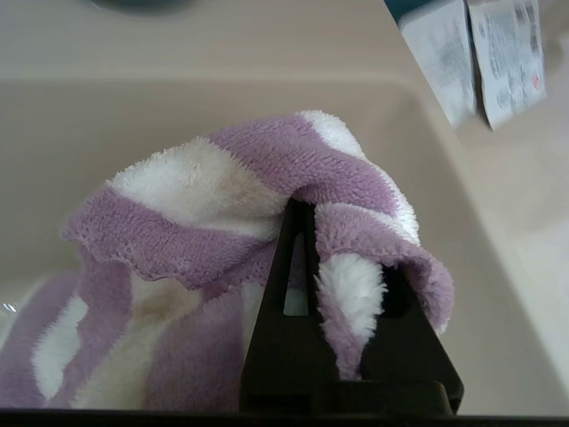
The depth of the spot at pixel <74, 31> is 0.159 metres.
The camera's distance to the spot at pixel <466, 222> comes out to 0.215 metres.
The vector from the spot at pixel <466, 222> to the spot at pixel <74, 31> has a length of 0.212 metres.
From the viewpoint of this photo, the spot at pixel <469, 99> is 0.328 metres away.
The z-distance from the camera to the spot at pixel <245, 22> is 0.199 metres.
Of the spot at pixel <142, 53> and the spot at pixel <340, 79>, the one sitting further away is the spot at pixel <340, 79>.
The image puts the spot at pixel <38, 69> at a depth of 0.148 metres.
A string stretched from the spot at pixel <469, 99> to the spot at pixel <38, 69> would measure 0.314 metres.
